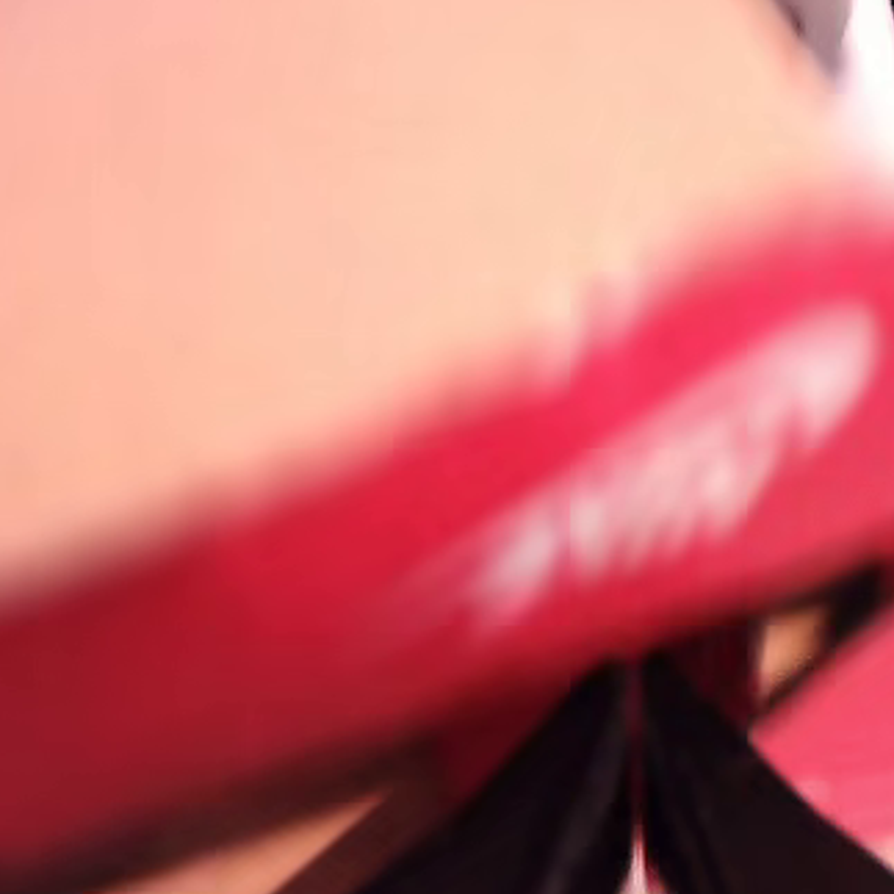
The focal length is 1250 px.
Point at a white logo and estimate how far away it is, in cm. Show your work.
Pixel: (685, 474)
Opposite edges: (480, 614), (877, 345)
Apparent size = √((877 - 480)² + (614 - 345)²) = 480 px
Physical size ≈ 2.5 cm
Depth = focal length × physical size / apparent size = 1250 × 2.5 / 480 = 6.5 cm
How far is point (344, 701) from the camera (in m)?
0.070
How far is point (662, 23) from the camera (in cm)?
11.2
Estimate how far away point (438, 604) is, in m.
0.064
